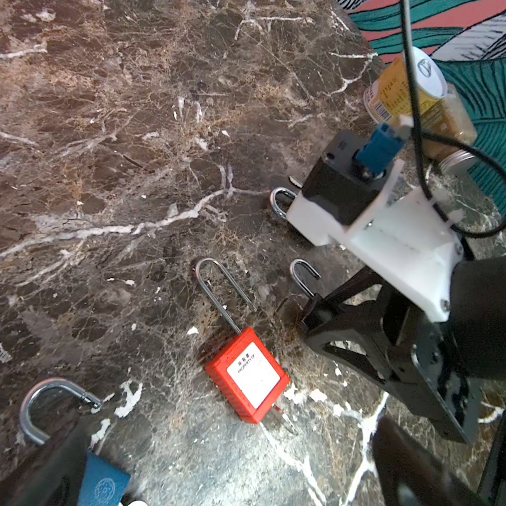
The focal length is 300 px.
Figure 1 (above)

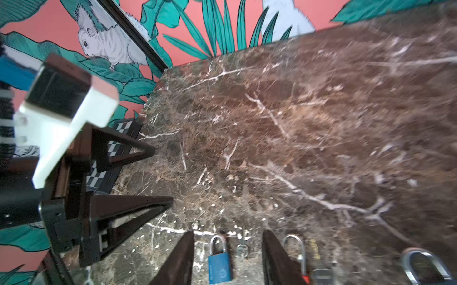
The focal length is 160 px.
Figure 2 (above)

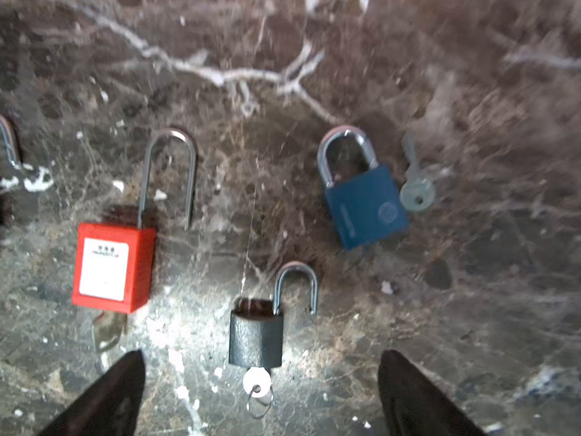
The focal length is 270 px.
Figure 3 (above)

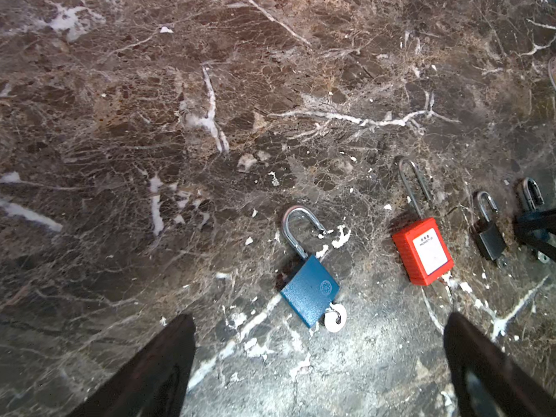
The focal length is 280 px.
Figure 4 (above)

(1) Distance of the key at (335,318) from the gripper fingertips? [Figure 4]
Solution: I'd put it at 5.4 inches.
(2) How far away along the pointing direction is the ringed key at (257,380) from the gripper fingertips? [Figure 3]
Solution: About 1.7 inches.
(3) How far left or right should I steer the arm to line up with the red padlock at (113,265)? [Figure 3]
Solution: Roughly 3.2 inches to the left for the red padlock at (113,265).
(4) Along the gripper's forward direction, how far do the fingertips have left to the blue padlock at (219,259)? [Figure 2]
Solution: Around 3.4 inches to go.
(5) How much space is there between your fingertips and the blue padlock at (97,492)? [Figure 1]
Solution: It's 4.3 inches.
